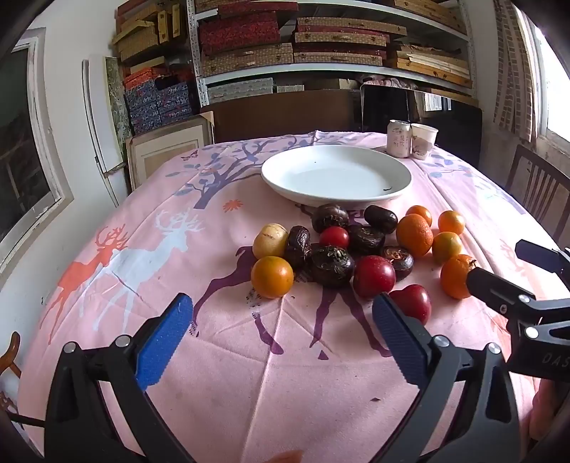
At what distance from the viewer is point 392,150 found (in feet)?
1.534

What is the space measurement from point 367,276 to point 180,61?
6.702ft

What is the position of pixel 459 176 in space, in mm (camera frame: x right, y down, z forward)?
(387, -127, 351)

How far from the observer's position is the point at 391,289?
0.544 ft

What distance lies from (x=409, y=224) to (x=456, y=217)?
3.63 inches

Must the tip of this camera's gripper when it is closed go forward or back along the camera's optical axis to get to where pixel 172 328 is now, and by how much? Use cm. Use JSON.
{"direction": "back", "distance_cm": 4.5}

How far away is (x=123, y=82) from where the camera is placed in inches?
37.84

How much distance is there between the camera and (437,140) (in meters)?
1.071

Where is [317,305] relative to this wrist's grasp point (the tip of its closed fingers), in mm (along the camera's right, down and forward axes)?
(31, 28, 54)

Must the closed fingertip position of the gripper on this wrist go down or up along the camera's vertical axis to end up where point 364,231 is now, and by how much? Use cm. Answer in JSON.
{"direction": "up", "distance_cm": 3.8}

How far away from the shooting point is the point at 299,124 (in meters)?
1.138

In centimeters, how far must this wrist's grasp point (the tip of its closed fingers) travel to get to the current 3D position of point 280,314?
6.0

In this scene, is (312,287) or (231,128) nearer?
(312,287)

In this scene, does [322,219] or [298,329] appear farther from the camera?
[322,219]

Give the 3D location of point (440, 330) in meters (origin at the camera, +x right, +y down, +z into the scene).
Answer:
(0.135, 0.082, 0.136)

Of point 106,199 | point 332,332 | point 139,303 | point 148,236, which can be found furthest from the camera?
point 106,199

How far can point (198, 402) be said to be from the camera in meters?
0.116

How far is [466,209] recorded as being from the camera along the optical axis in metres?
0.265

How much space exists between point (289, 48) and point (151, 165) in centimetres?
109.3

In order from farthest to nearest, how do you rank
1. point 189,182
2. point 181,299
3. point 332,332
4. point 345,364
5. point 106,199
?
1. point 106,199
2. point 189,182
3. point 332,332
4. point 345,364
5. point 181,299

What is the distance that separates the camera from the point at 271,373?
0.137m

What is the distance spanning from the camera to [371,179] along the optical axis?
361 millimetres

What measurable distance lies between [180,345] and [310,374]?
0.364 feet

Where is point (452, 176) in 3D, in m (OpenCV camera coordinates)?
(0.368, -0.124, 0.356)

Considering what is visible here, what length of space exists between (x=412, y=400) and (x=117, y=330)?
270 mm

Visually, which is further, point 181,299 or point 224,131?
point 224,131

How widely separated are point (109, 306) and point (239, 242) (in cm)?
18.4
